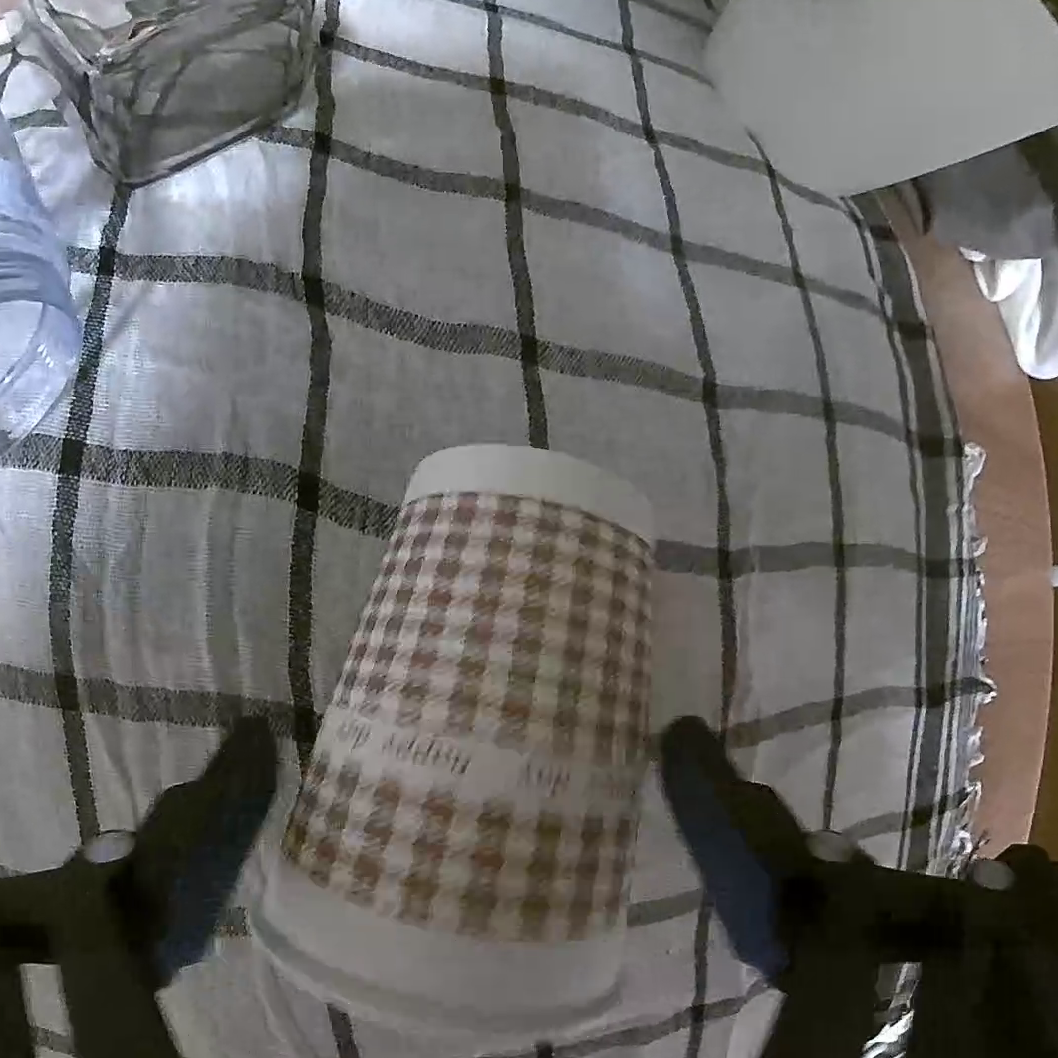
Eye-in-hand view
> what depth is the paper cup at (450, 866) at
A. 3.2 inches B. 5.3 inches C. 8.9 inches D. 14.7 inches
A. 3.2 inches
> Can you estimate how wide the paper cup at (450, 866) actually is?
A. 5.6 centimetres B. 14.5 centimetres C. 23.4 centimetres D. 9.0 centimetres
A. 5.6 centimetres
